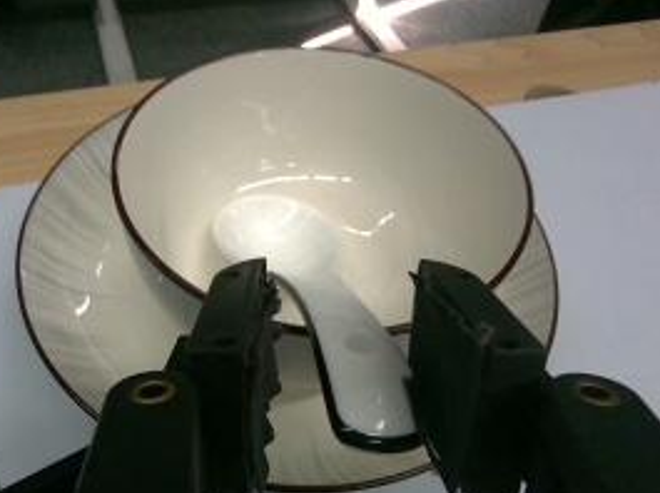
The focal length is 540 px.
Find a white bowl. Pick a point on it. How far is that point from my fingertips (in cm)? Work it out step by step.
Where the fingertips would meet: pixel (337, 325), depth: about 11.4 cm
White bowl: pixel (325, 128), depth: about 19.0 cm
Ahead = object depth - fingertip depth = 19.0 - 11.4 = 7.6 cm
Right of the fingertips: about 0.2 cm
Down from the fingertips: about -6.4 cm
Distance = sqrt(ahead^2 + right^2 + down^2) = sqrt(7.6^2 + 0.2^2 + (-6.4)^2) = 9.9 cm
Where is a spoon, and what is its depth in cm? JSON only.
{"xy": [267, 227], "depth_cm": 18.1}
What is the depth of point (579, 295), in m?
0.221
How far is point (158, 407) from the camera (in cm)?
6.8
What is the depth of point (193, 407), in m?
0.068
